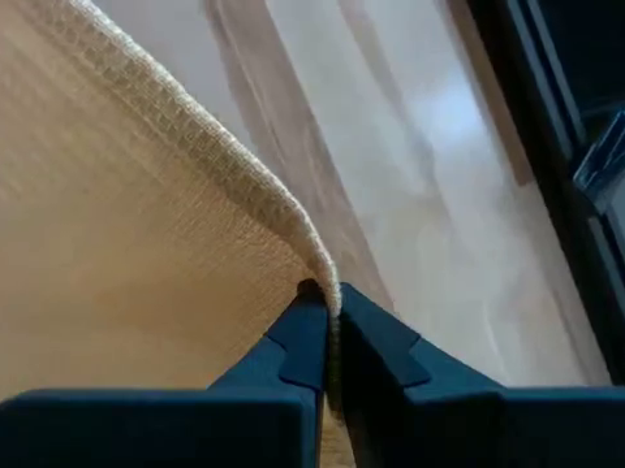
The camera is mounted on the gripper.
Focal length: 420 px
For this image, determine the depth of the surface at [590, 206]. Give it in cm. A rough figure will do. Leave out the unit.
20
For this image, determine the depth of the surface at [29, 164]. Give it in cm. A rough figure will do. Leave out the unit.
14
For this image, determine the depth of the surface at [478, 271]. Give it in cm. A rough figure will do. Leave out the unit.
21
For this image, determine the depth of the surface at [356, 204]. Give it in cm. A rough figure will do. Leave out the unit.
19
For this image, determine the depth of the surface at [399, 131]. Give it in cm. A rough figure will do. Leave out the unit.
20
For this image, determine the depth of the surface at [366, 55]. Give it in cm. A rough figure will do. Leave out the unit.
19
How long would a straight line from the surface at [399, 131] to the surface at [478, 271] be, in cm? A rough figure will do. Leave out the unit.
8
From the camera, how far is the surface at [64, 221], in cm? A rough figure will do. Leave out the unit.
14
